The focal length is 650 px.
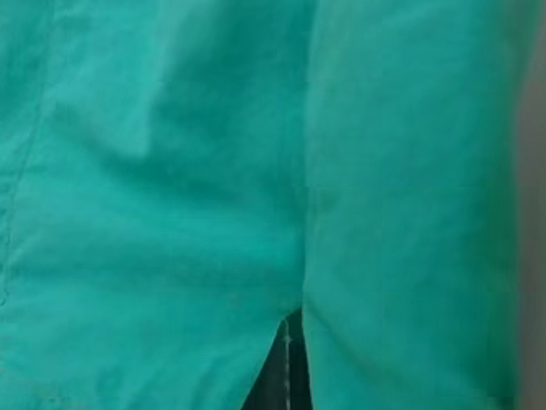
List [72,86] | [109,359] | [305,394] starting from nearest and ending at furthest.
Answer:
[305,394]
[109,359]
[72,86]

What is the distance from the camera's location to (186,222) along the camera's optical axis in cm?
10.7

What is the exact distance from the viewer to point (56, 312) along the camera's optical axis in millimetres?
107

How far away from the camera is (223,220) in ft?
0.342

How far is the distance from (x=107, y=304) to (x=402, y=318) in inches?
2.20

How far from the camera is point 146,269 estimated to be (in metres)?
0.105

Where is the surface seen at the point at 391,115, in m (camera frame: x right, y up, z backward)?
(0.013, 0.009, -0.070)

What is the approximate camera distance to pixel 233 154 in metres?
0.109

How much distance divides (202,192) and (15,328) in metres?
0.039

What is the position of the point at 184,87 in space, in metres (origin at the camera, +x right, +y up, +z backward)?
(-0.015, 0.020, -0.115)

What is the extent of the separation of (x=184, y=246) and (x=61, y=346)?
0.025m

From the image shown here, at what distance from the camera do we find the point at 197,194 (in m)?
0.109

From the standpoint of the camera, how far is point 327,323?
0.069 m

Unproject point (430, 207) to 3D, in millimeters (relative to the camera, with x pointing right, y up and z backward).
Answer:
(16, 0, -66)

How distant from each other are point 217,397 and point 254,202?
33 mm

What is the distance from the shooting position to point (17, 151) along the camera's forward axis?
14.1 cm

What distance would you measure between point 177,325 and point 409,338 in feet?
0.140

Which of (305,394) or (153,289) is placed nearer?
(305,394)

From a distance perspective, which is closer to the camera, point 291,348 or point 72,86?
point 291,348

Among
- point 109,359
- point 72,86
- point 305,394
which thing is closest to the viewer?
point 305,394

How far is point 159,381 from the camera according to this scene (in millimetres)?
90
